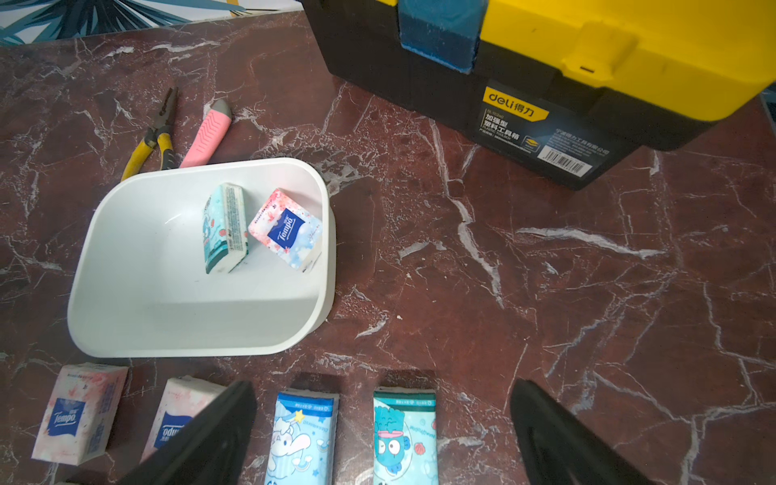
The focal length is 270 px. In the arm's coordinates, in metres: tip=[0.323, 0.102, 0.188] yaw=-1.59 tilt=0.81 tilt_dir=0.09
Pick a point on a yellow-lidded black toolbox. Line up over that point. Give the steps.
Yellow-lidded black toolbox: pixel (588, 79)
Going straight down, the gripper lands at: (404, 360)
Gap right in the image ≈ 0.121 m
Gap up in the image ≈ 0.156 m
Image right, in the arm's axes = (cos(yaw), sin(yaw)) = (cos(-1.59), sin(-1.59)) = (-0.019, -1.000)
Image up, in the arm's axes = (-sin(yaw), cos(yaw)) = (1.000, -0.019)
Move = gap right * image right + gap up * image up = 0.121 * (-0.019, -1.000) + 0.156 * (1.000, -0.019) = (0.154, -0.124) m
Target = tip + move = (0.323, 0.102) + (0.154, -0.124) = (0.477, -0.022) m
Distance to move = sqrt(0.154^2 + (-0.124)^2) = 0.198 m
Already lined up (within 0.02 m)? 0.198 >= 0.02, so no
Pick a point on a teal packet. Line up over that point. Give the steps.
Teal packet: pixel (405, 408)
Going straight down, the gripper lands at: (404, 360)
Gap right in the image ≈ 0.002 m
Gap up in the image ≈ -0.033 m
Image right, in the arm's axes = (cos(yaw), sin(yaw)) = (cos(-1.59), sin(-1.59)) = (-0.019, -1.000)
Image up, in the arm's axes = (-sin(yaw), cos(yaw)) = (1.000, -0.019)
Move = gap right * image right + gap up * image up = 0.002 * (-0.019, -1.000) + (-0.033) * (1.000, -0.019) = (-0.033, -0.001) m
Target = tip + move = (0.323, 0.102) + (-0.033, -0.001) = (0.290, 0.101) m
Distance to move = sqrt((-0.033)^2 + (-0.001)^2) = 0.033 m
Already lined up (within 0.02 m)? 0.033 >= 0.02, so no
